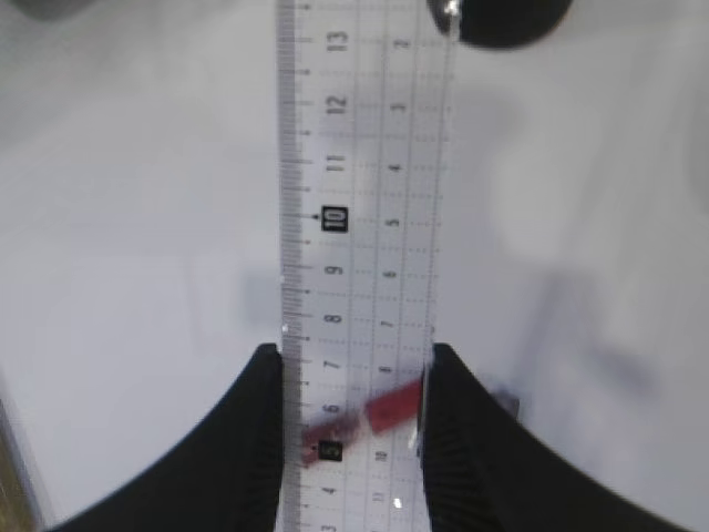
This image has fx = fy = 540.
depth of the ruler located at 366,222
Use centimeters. approximately 11.1 centimeters
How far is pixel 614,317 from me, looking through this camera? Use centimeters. approximately 24.3 centimeters
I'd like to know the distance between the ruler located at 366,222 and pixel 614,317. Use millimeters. approximately 177 millimeters
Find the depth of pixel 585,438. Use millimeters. approximately 232 millimeters
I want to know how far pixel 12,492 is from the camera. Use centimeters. approximately 22.7 centimeters
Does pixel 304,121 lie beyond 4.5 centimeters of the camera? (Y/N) Y
